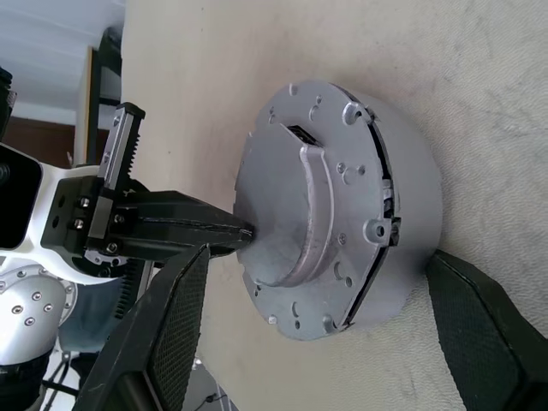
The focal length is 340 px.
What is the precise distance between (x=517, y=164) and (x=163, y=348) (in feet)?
0.321

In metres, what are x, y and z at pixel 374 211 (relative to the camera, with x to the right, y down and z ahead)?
(0.028, 0.001, 0.089)

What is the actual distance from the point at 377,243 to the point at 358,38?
0.093 m

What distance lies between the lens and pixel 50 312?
24.3cm

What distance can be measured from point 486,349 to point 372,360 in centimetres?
6.0

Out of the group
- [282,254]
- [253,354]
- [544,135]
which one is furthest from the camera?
[253,354]

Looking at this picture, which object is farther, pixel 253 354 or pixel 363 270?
pixel 253 354

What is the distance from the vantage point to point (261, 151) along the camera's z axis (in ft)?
0.430

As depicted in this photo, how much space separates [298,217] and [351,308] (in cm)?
3.1

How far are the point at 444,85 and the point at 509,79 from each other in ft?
0.059

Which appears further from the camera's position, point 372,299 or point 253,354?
point 253,354

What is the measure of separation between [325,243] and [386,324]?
0.138 ft

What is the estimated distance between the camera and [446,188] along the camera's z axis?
103 mm

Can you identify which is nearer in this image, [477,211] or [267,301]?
[477,211]

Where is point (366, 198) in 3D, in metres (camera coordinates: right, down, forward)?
(0.026, -0.002, 0.091)

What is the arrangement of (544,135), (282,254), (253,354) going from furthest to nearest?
(253,354), (282,254), (544,135)

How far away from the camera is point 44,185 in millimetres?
150

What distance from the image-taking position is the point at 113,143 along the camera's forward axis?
156 mm

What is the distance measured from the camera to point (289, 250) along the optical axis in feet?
0.359

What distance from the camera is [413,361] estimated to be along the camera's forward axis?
0.356 ft

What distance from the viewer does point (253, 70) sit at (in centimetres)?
20.7

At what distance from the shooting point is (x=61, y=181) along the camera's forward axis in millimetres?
150

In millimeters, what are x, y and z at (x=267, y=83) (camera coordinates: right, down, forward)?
(-1, -71, 194)
